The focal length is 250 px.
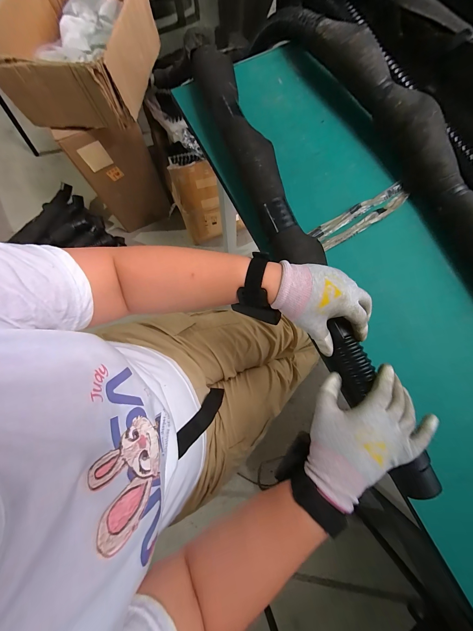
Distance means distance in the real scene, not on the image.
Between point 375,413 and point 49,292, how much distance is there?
1.217ft

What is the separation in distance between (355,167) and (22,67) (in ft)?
2.66

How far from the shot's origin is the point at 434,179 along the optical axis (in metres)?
0.39

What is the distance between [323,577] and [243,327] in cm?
102.1

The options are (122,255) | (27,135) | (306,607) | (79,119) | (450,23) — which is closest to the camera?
(122,255)

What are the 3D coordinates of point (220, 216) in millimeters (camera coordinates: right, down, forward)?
(-64, -397, 995)

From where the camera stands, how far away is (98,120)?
70.5 centimetres

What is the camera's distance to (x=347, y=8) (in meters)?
0.45

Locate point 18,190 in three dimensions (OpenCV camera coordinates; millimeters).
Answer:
(-1201, -688, 1365)

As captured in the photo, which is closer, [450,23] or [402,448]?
[402,448]

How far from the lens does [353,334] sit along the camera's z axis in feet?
1.07

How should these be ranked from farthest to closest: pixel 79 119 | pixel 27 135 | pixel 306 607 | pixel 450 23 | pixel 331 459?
1. pixel 27 135
2. pixel 306 607
3. pixel 79 119
4. pixel 450 23
5. pixel 331 459

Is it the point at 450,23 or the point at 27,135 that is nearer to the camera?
the point at 450,23

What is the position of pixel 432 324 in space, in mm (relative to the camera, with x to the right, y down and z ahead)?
(309, 15, 392)

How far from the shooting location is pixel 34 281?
236 millimetres

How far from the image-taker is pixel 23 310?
0.23m

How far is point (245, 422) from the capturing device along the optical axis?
0.57 metres

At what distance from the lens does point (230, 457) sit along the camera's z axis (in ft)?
1.71

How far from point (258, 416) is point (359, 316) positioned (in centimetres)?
39.3

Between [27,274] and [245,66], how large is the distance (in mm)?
557

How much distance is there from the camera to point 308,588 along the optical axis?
1137mm

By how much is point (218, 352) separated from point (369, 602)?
128.6cm

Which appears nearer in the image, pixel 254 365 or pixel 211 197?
pixel 254 365
